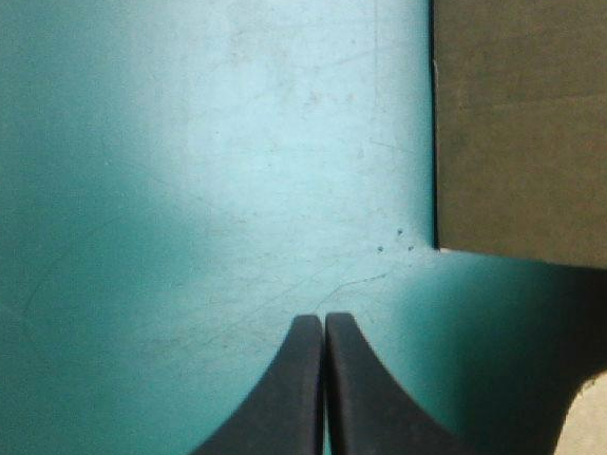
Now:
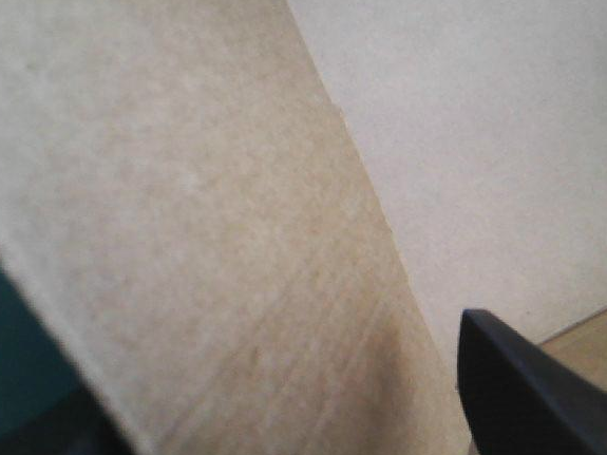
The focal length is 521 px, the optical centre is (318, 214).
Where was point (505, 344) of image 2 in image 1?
on the gripper
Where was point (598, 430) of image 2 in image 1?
on the gripper
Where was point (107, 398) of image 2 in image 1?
on the gripper
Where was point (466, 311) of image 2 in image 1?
on the gripper
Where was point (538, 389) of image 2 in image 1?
on the gripper
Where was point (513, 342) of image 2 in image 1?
on the gripper
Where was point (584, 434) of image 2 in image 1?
on the gripper
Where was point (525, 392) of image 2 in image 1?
on the gripper
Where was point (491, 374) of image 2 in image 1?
on the gripper
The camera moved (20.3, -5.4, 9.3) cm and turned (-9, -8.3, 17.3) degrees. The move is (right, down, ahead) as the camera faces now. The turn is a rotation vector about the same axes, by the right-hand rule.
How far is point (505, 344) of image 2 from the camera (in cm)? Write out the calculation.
Match in image 1: it moves with the camera, so can't triangulate
Depth: about 9.7 cm
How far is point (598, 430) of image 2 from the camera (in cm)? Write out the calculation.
Match in image 1: it moves with the camera, so can't triangulate
Depth: about 7.1 cm
